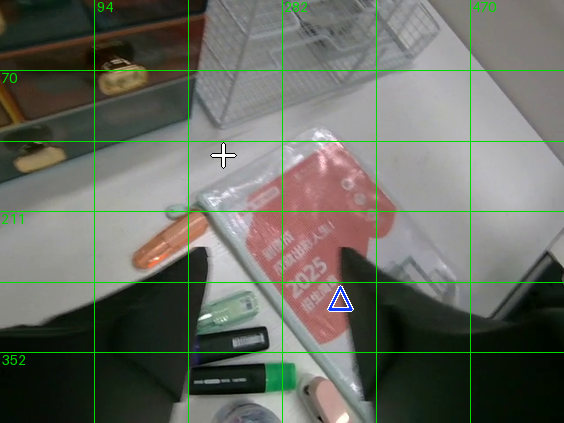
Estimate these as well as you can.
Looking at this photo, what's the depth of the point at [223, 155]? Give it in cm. 42.5
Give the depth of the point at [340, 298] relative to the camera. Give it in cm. 40.6
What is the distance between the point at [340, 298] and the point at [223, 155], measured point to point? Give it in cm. 22.3
